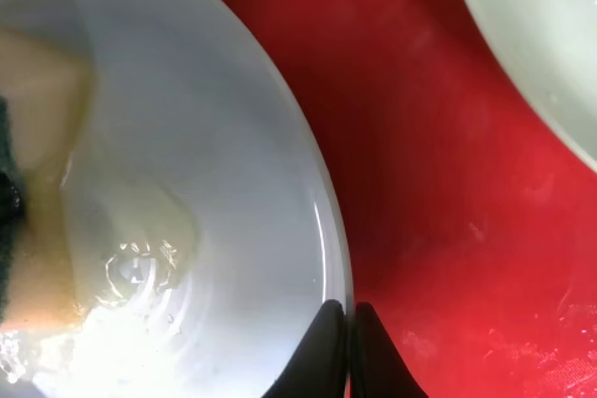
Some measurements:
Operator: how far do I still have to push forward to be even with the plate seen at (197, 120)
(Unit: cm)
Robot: 3.9 centimeters
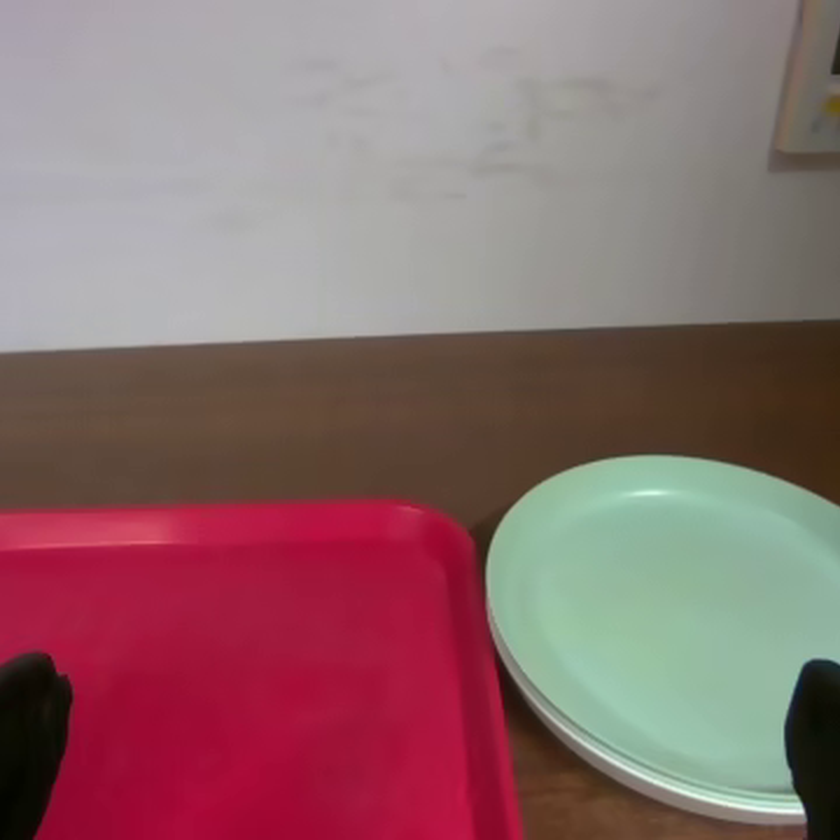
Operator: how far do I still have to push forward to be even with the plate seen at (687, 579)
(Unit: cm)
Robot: 21.8 centimeters
